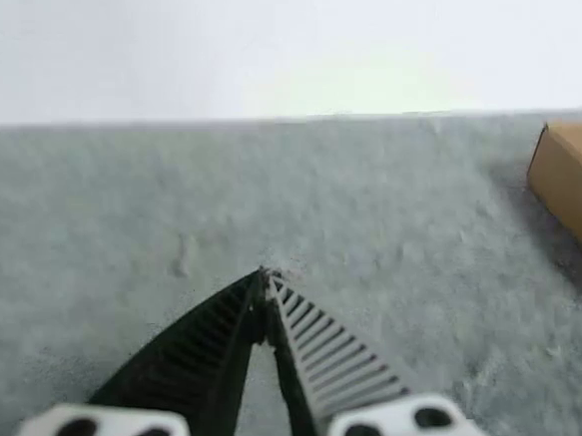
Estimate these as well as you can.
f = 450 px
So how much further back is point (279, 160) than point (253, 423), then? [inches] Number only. 8.0
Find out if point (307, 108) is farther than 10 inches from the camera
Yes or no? Yes.
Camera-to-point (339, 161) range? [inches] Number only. 16.4
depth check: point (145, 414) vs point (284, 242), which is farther point (284, 242)
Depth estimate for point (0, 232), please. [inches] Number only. 14.0
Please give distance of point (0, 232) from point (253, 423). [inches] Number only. 10.5
